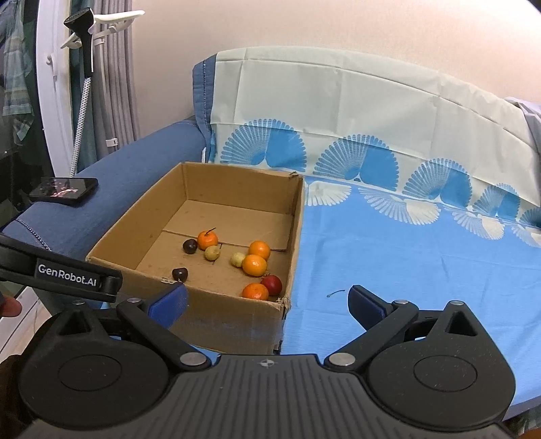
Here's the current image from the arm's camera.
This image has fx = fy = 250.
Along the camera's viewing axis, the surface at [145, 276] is 276 millimetres out.
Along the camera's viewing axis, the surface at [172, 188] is 531 millimetres out.
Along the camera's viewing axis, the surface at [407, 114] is 637 millimetres out.
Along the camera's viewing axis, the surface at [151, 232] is 466 millimetres out.
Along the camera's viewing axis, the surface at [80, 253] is 329 millimetres out.
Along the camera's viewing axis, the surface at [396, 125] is 658 millimetres out.
